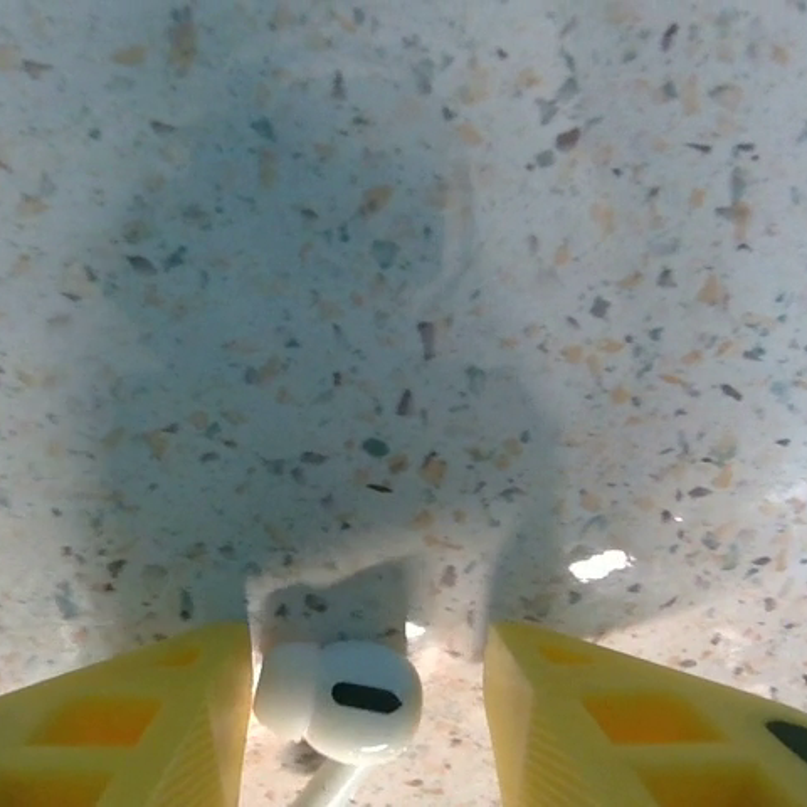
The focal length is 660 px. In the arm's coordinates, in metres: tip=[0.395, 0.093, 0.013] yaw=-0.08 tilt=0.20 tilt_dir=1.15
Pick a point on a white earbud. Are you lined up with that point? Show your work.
White earbud: at (338, 700)
Where the gripper would land: (366, 654)
Gap right in the picture: about -0.005 m
Gap up in the picture: about 0.002 m
Picture right, in the arm's axes = (cos(yaw), sin(yaw)) = (cos(-0.08), sin(-0.08)) = (0.997, -0.080)
Picture up, in the arm's axes = (-sin(yaw), cos(yaw)) = (0.080, 0.997)
Move = gap right * picture right + gap up * picture up = -0.005 * (0.997, -0.080) + 0.002 * (0.080, 0.997) = (-0.005, 0.002) m
Target = tip + move = (0.395, 0.093) + (-0.005, 0.002) = (0.390, 0.095) m
Length of the move = sqrt((-0.005)^2 + 0.002^2) = 0.005 m
Lined up (within 0.02 m)? 0.005 < 0.02, so yes
